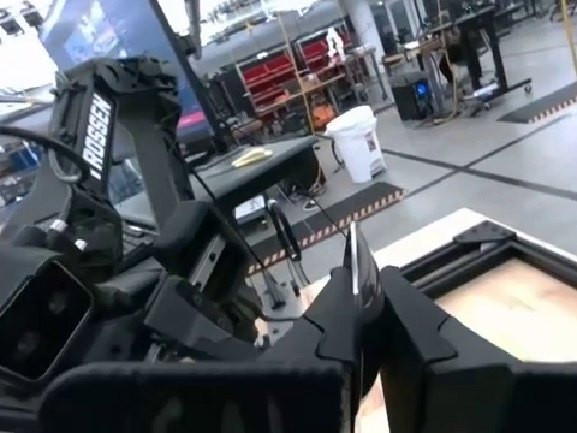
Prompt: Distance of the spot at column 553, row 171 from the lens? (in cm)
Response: It's 256.0 cm away.

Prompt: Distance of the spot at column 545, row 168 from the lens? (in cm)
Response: It's 264.8 cm away.

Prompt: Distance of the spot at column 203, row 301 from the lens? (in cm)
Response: It's 21.3 cm away.

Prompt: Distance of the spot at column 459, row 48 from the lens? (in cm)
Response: It's 463.4 cm away.

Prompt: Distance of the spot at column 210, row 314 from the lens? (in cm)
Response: It's 21.3 cm away.

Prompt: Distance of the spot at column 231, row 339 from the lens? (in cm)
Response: It's 20.8 cm away.

